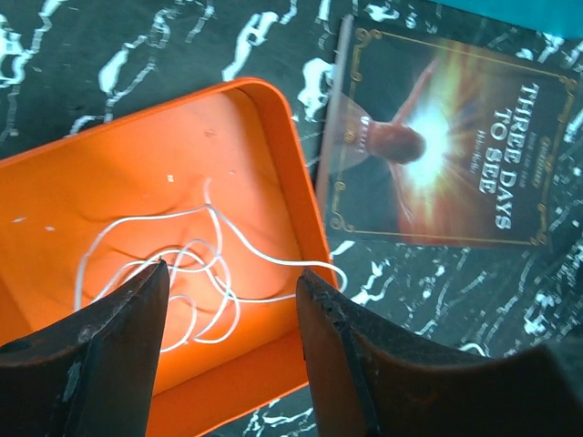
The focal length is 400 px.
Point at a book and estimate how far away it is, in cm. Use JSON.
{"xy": [447, 117], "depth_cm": 28.1}
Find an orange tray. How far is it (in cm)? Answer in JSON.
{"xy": [10, 222], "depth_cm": 23.0}
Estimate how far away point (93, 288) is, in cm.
25.1
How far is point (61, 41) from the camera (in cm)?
21.7
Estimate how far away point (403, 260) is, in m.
0.314
